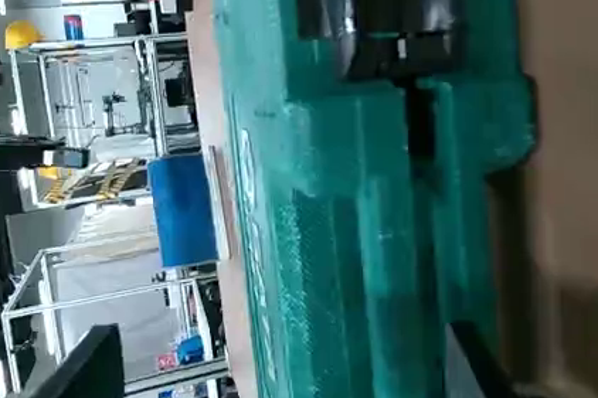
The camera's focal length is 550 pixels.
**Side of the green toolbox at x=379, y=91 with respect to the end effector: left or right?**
With the gripper as reference, the green toolbox at x=379, y=91 sits to the right.

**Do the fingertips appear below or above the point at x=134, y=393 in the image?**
In the image, the fingertips are above the point at x=134, y=393.

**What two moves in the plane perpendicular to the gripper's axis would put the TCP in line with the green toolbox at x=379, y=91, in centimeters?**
In the gripper's frame, pointing the fingers straight at the green toolbox at x=379, y=91 calls for a shift of 2.7 cm to the right and 6.5 cm up.

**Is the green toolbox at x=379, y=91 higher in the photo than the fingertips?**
Yes.

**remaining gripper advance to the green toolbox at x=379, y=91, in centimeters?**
Depth-wise, along the approach, the green toolbox at x=379, y=91 lies in front of the fingers by 2.3 cm.

